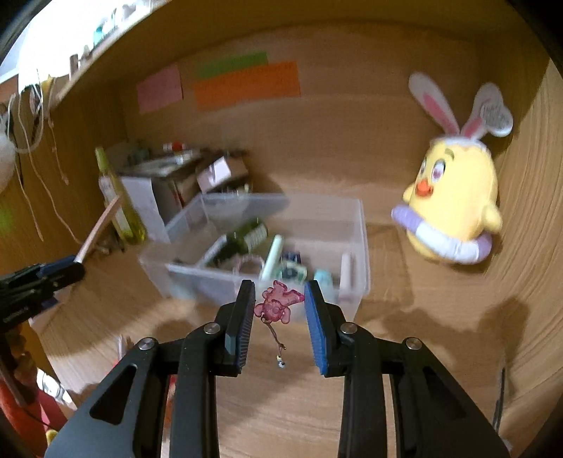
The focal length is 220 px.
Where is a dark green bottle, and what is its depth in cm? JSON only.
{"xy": [251, 234], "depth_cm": 30.4}
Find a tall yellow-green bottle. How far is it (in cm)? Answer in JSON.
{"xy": [127, 223], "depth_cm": 36.7}
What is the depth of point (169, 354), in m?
0.064
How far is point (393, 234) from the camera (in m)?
0.326
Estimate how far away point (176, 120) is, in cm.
39.0
